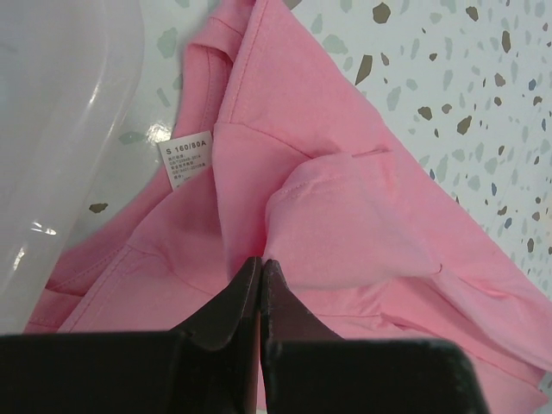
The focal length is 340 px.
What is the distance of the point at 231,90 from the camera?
18.8cm

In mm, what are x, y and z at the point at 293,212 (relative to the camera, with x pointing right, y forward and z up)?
(7, 186, -2)

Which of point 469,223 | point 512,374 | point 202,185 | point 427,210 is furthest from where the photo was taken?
point 512,374

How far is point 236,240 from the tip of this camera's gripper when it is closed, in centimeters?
4.6

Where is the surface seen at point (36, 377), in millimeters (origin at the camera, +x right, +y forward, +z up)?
(-22, 30, -15)

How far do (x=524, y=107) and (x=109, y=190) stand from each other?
426 mm

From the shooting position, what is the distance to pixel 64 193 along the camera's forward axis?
0.157 meters

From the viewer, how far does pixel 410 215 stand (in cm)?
28.6

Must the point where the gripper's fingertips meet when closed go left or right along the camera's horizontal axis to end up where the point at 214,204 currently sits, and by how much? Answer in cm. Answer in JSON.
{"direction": "left", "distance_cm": 3.2}

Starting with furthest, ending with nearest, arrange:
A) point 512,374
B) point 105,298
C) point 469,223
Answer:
point 512,374 → point 469,223 → point 105,298

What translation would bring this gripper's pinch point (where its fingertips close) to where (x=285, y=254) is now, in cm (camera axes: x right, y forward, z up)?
(1.1, 3.4, 0.0)

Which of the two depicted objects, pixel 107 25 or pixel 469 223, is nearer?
pixel 107 25

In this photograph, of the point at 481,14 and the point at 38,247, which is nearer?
the point at 38,247

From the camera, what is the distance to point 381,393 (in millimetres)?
30

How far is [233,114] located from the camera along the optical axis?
19.1 cm

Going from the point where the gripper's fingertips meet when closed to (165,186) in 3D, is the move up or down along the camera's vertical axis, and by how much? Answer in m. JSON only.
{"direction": "up", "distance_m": 0.038}

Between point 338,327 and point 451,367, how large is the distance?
0.817 feet

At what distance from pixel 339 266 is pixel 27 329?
0.543 feet

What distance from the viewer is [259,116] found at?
0.650 feet

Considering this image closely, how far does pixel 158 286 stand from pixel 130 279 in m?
0.016

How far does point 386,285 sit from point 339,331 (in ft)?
0.179

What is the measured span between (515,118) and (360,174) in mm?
268

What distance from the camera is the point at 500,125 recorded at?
1.160 feet

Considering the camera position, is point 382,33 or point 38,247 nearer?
point 38,247

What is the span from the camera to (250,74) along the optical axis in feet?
0.630

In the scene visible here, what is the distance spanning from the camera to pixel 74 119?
0.511 ft

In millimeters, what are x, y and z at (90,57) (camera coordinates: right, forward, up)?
(-91, 159, 73)
